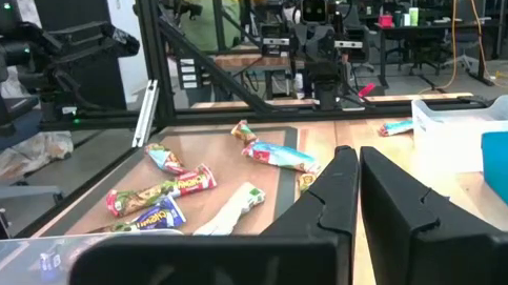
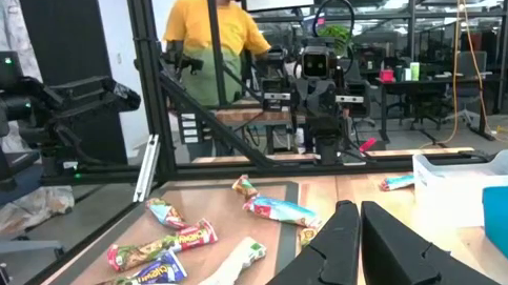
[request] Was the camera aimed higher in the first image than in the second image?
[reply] no
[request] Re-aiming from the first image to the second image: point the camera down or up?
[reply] up
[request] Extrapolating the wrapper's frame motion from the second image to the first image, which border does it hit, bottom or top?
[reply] top
